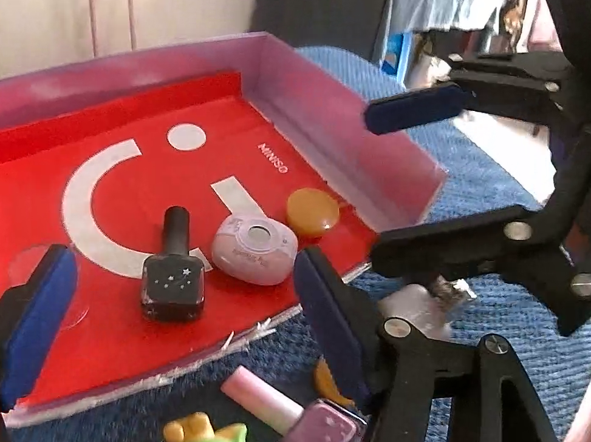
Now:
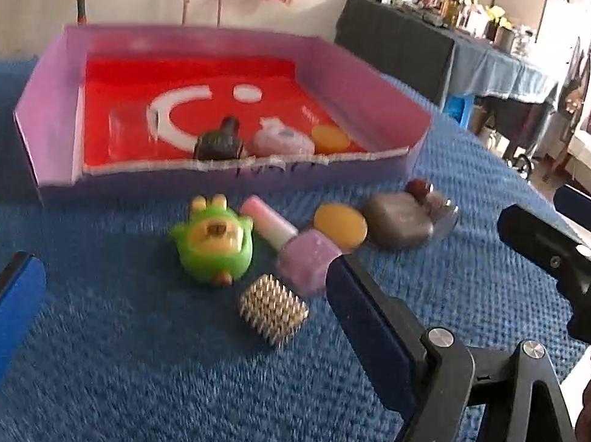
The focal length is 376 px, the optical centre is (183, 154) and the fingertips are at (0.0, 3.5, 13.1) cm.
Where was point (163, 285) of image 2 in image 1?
out of view
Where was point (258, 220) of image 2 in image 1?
[249, 402]
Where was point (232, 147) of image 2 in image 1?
[192, 287]
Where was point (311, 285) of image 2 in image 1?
out of view
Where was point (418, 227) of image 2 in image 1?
[437, 332]
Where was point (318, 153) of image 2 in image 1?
[303, 245]
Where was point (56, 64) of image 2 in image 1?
out of view
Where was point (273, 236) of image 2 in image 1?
[272, 419]
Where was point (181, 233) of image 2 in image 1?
out of view
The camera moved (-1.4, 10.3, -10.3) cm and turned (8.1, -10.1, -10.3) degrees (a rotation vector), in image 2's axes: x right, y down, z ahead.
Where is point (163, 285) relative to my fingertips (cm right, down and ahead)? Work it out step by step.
Same point in image 1: out of view, so can't triangulate
Depth by eye ≈ 19.4 cm
Right of the camera ≈ -1.1 cm
Down from the camera ≈ 7.1 cm
Offset = (right, down, depth) − fingertips = (-1.1, 7.1, 19.4) − (0.0, 3.5, 13.1) = (-1.1, 3.6, 6.3) cm
Between the fingers? no
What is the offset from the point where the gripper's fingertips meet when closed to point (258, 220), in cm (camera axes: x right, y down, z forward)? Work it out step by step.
Same point in image 1: (249, 402)
Lens distortion: too large to triangulate
Depth by eye ≈ 22.9 cm
Right of the camera ≈ 4.7 cm
Down from the camera ≈ 4.1 cm
Offset = (right, down, depth) − fingertips = (4.7, 4.1, 22.9) − (0.0, 3.5, 13.1) = (4.7, 0.6, 9.8) cm
Between the fingers? no
